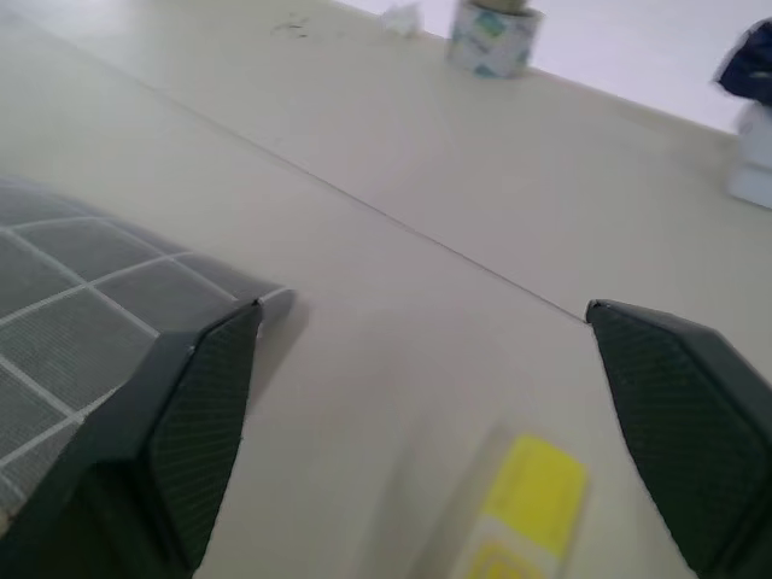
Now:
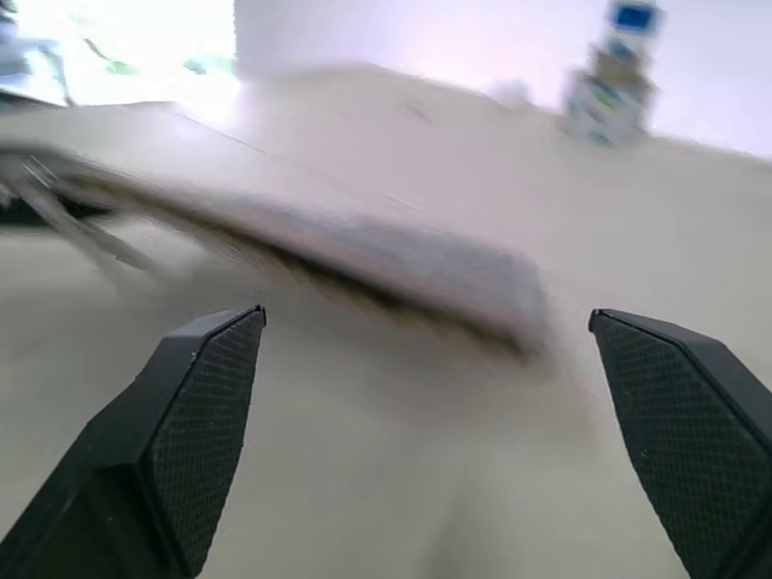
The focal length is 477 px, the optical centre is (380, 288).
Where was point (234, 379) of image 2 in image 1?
on the gripper
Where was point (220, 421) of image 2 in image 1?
on the gripper
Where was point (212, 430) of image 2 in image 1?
on the gripper
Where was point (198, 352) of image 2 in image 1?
on the gripper
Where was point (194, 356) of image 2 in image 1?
on the gripper
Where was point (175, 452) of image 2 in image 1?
on the gripper
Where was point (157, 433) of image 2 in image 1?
on the gripper
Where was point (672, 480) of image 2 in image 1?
on the gripper
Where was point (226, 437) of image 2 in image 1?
on the gripper
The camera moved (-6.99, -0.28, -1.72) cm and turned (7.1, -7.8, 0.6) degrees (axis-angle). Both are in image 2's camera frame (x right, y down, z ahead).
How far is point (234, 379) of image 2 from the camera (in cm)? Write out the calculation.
In image 1: it moves with the camera, so can't triangulate
Depth by eye ~ 8.4 cm
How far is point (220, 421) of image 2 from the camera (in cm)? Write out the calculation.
In image 1: it moves with the camera, so can't triangulate
Depth by eye ~ 7.7 cm
